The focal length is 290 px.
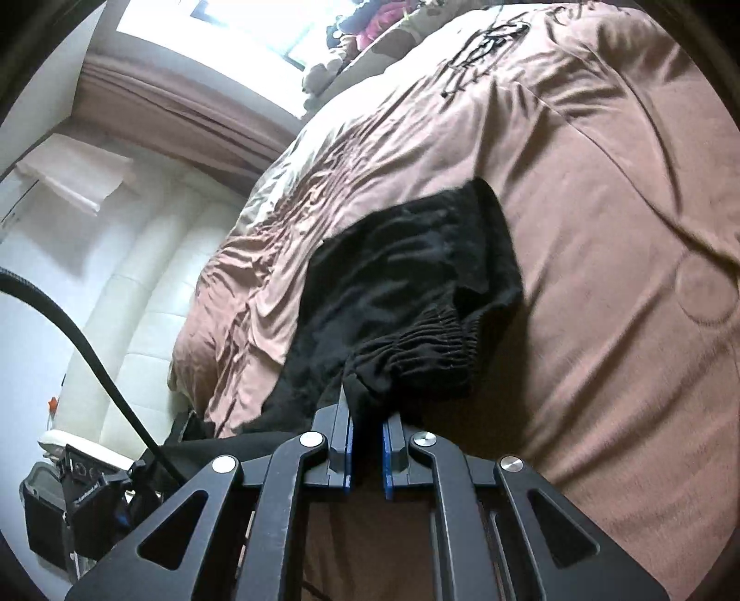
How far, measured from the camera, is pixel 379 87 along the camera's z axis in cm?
81.0

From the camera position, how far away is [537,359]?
16.1cm

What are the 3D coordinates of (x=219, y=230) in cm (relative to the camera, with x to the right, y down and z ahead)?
(-77.0, -43.6, 138.1)

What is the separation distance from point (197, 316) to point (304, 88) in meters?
1.17

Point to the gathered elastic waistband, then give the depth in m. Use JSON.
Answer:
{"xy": [430, 352], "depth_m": 0.126}

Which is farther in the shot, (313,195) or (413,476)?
(313,195)

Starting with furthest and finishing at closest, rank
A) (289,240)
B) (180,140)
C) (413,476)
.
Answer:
(180,140) > (289,240) > (413,476)

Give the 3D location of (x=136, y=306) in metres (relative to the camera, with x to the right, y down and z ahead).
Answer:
(-1.003, -0.030, 1.005)

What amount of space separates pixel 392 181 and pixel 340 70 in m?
1.16

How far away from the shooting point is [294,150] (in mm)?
1110

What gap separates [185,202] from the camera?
1.33 metres

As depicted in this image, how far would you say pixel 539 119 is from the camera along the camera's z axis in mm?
236

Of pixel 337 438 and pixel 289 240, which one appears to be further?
pixel 289 240

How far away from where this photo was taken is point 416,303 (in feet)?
0.79

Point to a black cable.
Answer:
(96, 365)

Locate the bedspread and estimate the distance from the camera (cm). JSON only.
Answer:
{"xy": [601, 231], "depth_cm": 15.5}

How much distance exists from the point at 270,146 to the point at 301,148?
0.38 m

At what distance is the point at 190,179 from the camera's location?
139.0 centimetres

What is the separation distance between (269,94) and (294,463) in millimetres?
1648

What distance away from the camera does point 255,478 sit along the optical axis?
2.65 inches
